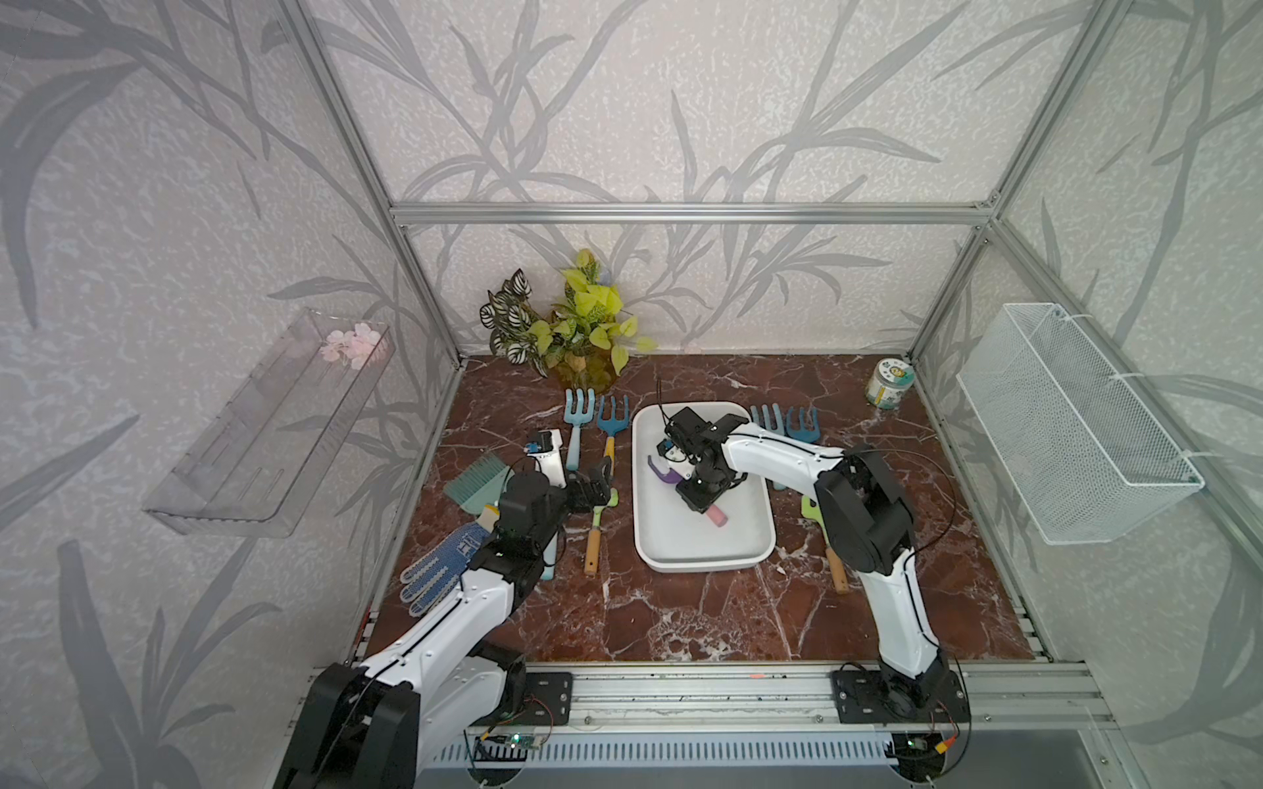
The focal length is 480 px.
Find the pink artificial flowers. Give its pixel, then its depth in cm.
(355, 347), 78.1 cm
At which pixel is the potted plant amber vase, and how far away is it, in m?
(580, 338), 1.025 m
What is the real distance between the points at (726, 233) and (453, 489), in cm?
77.0
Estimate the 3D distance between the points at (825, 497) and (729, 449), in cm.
18.3
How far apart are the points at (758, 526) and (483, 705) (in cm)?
53.7
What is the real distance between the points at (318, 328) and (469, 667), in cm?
57.8
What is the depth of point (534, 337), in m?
0.961
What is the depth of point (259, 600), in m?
0.687
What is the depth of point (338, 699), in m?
0.412
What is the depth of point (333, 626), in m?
0.826
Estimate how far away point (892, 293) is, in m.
1.141
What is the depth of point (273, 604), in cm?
71.1
